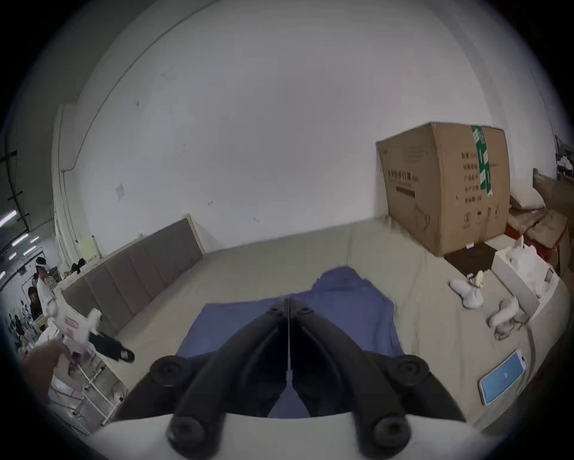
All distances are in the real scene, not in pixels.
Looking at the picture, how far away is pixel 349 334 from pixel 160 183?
1.740m

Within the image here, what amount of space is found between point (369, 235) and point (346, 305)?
19.75 inches

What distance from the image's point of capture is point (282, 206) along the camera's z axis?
1.146 metres

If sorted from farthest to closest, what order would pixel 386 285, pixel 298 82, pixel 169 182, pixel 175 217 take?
pixel 175 217, pixel 169 182, pixel 298 82, pixel 386 285

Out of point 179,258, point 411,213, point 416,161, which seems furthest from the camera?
point 179,258

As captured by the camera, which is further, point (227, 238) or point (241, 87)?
point (227, 238)

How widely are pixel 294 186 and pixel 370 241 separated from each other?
23.09 inches

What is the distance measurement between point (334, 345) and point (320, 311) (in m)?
0.450

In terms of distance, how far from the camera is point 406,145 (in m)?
0.549

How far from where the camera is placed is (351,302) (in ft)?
1.492

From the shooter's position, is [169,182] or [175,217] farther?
[175,217]

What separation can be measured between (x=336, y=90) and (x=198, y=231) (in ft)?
4.907

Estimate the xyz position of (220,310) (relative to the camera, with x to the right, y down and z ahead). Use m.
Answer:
(-0.257, 0.310, 0.581)

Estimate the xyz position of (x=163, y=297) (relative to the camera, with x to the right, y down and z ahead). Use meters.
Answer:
(-0.718, 0.393, 0.772)

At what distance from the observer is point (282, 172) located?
106.6 cm

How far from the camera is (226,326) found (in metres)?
0.491

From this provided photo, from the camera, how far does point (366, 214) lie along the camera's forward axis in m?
1.064

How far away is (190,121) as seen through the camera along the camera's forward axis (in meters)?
1.016

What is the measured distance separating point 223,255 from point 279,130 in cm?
95.0

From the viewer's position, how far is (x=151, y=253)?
0.859 meters

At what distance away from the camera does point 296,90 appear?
0.850 m

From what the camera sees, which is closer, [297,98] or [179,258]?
[297,98]

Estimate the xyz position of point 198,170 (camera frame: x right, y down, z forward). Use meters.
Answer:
(-0.684, -0.462, 1.151)
